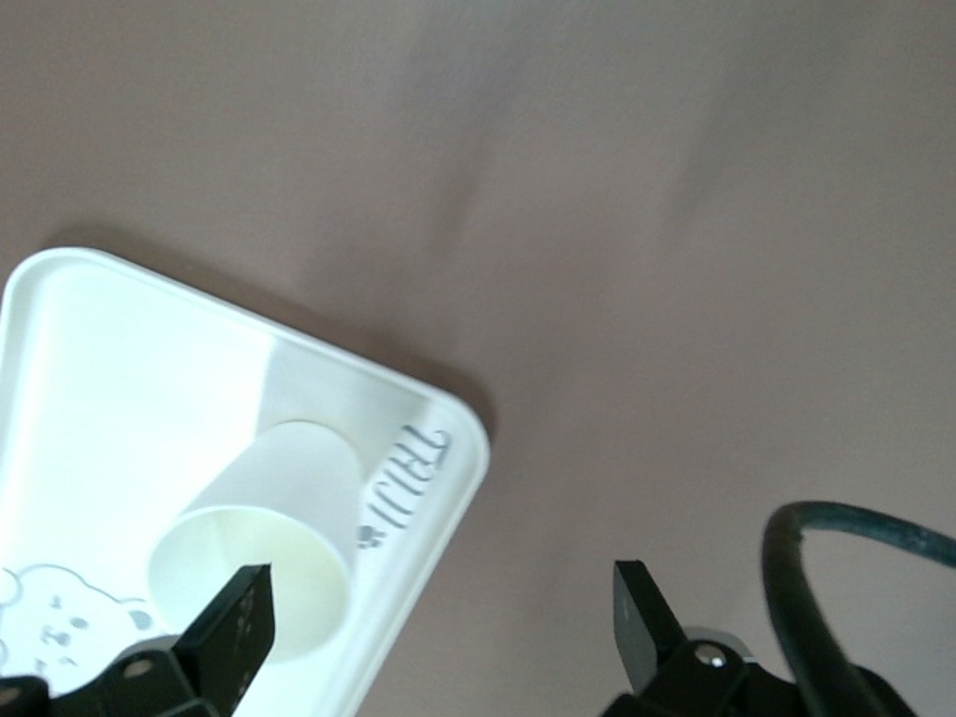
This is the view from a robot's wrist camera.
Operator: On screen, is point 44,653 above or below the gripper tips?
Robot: Point 44,653 appears below the gripper tips in the image.
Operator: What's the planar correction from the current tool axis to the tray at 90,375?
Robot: Go 17 cm left and 4 cm up.
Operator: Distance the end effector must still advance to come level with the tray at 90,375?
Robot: 11 cm along the approach axis.
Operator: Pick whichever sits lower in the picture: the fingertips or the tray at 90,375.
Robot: In the picture, the fingertips appear lower than the tray at 90,375.
